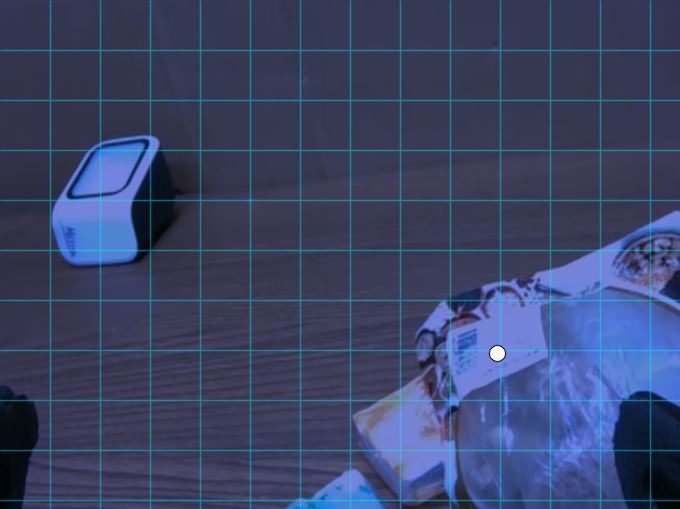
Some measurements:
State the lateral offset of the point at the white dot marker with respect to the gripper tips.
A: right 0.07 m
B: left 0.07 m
A: right 0.07 m
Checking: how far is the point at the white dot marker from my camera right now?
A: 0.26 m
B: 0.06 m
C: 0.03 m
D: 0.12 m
A: 0.26 m
